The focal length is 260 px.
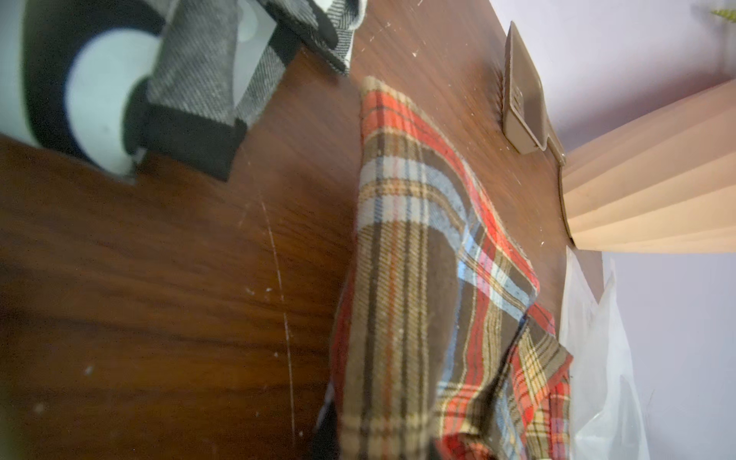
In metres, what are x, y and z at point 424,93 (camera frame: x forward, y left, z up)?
(0.181, -0.040, 0.094)

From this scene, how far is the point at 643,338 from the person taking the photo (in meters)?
0.524

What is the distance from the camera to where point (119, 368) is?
0.226 feet

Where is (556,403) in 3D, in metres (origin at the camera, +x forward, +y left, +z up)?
(0.194, -0.143, -0.118)

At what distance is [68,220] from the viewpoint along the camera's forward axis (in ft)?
0.215

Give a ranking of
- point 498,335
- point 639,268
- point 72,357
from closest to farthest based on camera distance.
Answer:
point 72,357 < point 498,335 < point 639,268

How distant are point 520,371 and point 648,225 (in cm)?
29.2

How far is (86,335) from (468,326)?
14.2 cm

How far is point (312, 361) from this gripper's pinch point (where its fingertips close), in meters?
0.025

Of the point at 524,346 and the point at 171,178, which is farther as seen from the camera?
the point at 524,346

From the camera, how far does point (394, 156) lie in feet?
0.264

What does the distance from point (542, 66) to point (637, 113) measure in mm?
147

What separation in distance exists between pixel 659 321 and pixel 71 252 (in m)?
0.814

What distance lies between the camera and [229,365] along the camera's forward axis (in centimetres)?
8.6

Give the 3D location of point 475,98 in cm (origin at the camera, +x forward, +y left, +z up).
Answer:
(23.2, -9.8, 11.7)

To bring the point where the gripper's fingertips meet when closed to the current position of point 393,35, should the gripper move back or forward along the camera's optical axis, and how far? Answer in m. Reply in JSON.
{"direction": "forward", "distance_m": 0.068}

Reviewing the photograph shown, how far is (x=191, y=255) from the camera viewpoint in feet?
0.268

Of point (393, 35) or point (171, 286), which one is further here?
point (393, 35)

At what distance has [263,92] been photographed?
0.306ft

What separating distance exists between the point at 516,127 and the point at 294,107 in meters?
0.234

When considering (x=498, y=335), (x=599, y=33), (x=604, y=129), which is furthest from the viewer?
(x=604, y=129)

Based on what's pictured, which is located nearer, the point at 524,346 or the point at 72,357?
the point at 72,357

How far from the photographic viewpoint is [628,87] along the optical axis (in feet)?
1.071

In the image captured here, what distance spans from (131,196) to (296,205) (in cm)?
5.1

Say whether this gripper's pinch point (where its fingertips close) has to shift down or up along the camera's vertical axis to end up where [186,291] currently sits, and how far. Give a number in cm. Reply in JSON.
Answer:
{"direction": "up", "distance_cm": 3.5}

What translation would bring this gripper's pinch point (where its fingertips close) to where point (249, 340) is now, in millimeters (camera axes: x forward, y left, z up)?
(-4, 42, 16)

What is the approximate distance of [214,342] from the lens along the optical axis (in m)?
0.084
